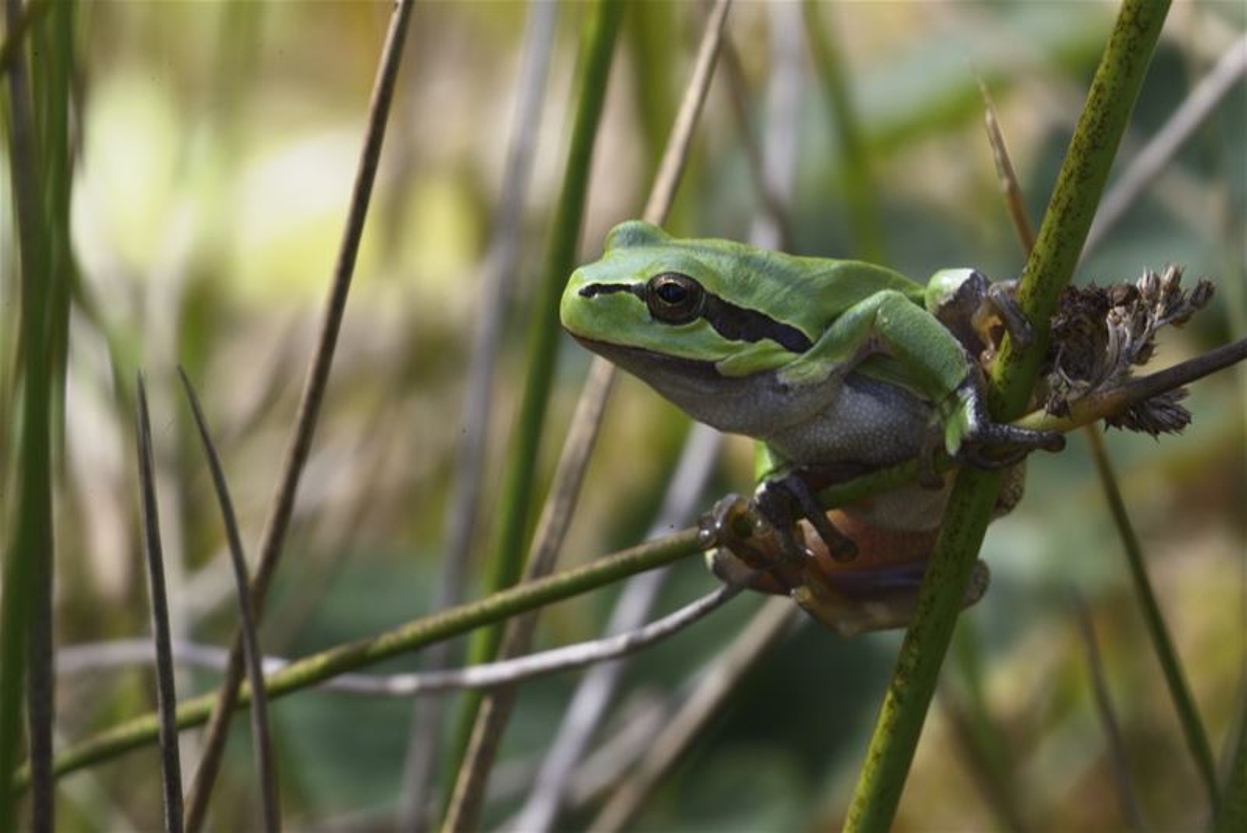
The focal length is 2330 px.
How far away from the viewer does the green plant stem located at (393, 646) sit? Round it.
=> 22 cm
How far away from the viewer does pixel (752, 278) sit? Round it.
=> 24 cm
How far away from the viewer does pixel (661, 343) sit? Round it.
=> 24 cm
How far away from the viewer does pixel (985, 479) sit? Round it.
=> 21 cm
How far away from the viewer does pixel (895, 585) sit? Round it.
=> 25 cm
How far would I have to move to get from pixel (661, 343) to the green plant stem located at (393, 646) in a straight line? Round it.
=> 4 cm
